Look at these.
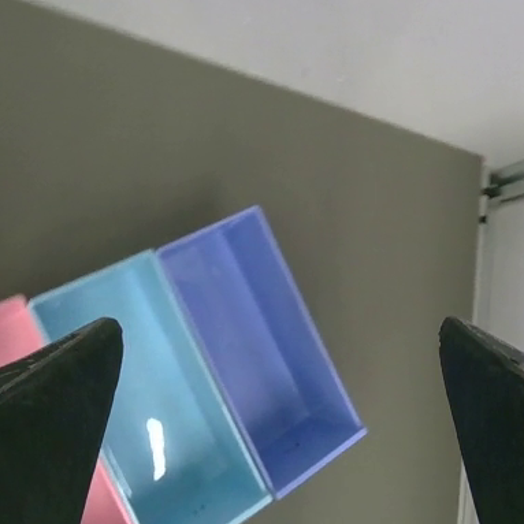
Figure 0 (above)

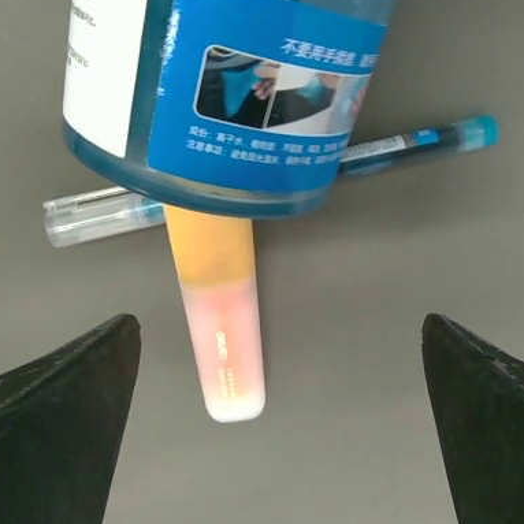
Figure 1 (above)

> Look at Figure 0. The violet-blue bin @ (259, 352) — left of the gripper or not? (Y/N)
Y
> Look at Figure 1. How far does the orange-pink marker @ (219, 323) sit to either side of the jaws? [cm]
left: 2.0 cm
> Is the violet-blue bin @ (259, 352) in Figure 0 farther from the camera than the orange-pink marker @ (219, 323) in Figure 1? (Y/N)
Y
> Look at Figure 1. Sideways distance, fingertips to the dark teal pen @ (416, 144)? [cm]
right: 4.2 cm
